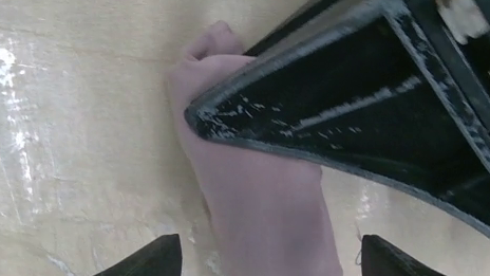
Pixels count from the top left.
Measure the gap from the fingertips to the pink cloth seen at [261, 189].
The distance separating the pink cloth from the fingertips is 0.024 meters.

